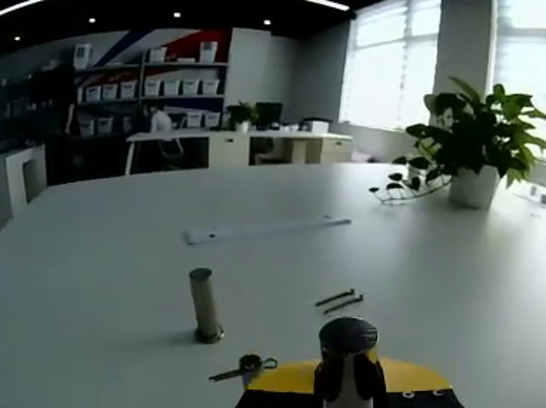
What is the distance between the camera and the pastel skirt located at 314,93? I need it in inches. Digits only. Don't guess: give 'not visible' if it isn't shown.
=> not visible
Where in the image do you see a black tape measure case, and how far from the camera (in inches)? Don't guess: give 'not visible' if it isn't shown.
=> not visible
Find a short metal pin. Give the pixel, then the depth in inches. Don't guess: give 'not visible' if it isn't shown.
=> 350,384, 3.4 inches
